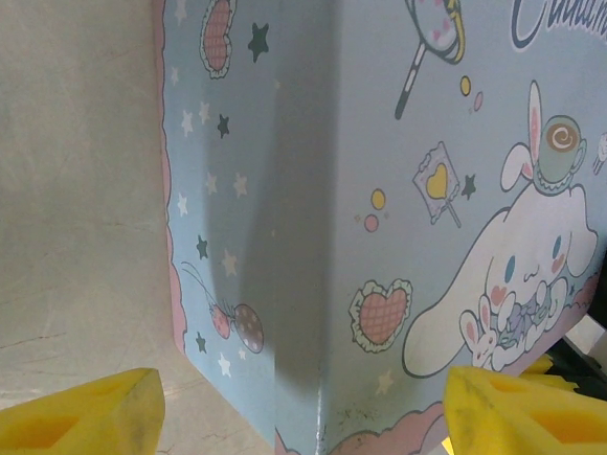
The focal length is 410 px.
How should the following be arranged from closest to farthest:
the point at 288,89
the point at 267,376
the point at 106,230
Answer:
the point at 288,89, the point at 267,376, the point at 106,230

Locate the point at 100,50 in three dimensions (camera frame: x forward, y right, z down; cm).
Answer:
(10.4, -5.2, -4.5)

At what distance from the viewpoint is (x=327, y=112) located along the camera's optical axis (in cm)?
6.1

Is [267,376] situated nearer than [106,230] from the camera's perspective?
Yes

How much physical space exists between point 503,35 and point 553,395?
7.1 cm

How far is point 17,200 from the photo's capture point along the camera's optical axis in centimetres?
10.0

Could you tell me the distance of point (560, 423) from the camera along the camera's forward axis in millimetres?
70

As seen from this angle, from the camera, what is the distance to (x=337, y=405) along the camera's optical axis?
0.075m

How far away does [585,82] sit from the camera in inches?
4.68

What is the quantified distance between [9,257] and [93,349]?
0.118 ft

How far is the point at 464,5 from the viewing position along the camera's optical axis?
74 mm

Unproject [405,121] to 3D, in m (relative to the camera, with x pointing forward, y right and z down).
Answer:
(0.070, 0.017, -0.018)

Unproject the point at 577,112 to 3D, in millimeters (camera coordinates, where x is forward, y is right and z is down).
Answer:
(120, 80, -34)

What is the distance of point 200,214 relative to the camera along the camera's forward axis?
0.103m

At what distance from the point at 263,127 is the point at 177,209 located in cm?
5.1

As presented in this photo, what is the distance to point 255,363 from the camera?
3.63 inches

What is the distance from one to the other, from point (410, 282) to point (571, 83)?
7.8 centimetres

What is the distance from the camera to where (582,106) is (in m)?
0.122

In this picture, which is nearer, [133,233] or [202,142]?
[202,142]

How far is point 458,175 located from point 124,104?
8.8 centimetres

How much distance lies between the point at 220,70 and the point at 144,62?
4.0cm

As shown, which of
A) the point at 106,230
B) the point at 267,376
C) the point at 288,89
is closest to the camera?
the point at 288,89
